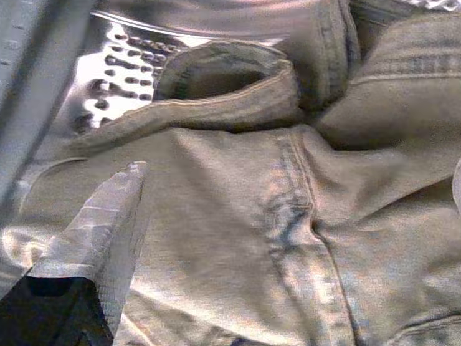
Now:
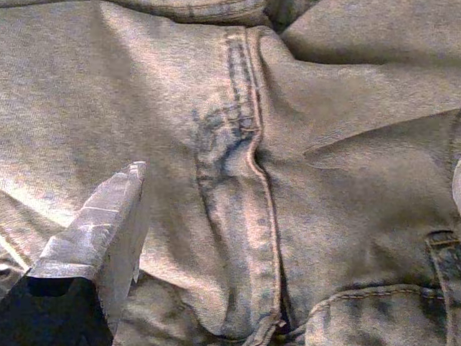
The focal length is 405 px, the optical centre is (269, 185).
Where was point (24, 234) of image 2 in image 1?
[149, 319]
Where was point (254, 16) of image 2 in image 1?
[291, 114]
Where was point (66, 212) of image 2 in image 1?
[179, 298]
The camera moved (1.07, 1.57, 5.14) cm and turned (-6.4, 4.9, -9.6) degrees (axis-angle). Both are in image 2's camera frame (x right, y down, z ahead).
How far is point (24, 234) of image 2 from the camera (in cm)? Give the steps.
In image 1: (149, 319)
Lens distortion: small
With the camera's turn undone = (149, 319) rotated by (6.4, -4.9, 9.6) degrees = (97, 249)
Parallax in x = 97 - 24 = 73 px
Pixels from centre = 97 - 269 = -172 px
Depth = (focal length * move right - pixels from centre * move ahead) / parallax = (405 * 1.07 - (-172) * 5.14) / 73 = (433.35 - (-884.08)) / 73 = 1317.43 / 73 = 18.0 cm
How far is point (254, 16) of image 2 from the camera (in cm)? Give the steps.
In image 1: (291, 114)
Lens distortion: small
With the camera's turn undone = (291, 114) rotated by (6.4, -4.9, 9.6) degrees = (272, 69)
Parallax in y = 69 - 16 = 53 px
Pixels from centre = 69 - 185 = -116 px
Depth = (focal length * move down - pixels from centre * move ahead) / parallax = (405 * 1.57 - (-116) * 5.14) / 53 = (635.85 - (-596.24)) / 53 = 1232.09 / 53 = 23.2 cm
